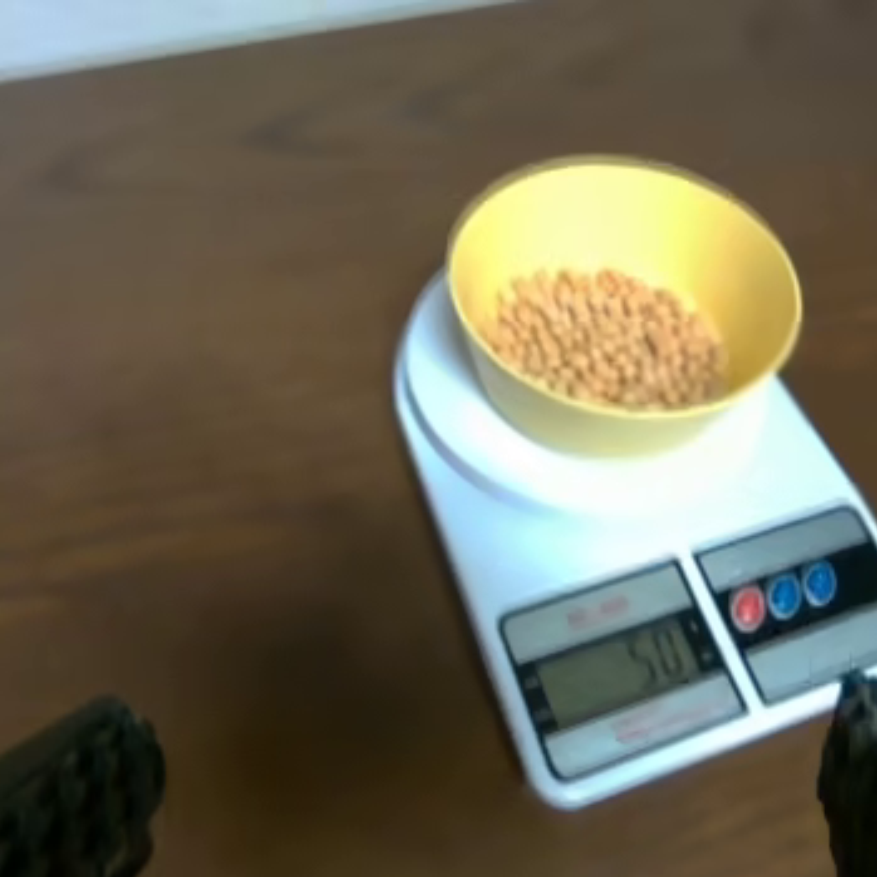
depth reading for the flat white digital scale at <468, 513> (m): 0.291
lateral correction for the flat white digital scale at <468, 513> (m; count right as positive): -0.009
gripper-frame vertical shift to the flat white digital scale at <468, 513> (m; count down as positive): 0.074
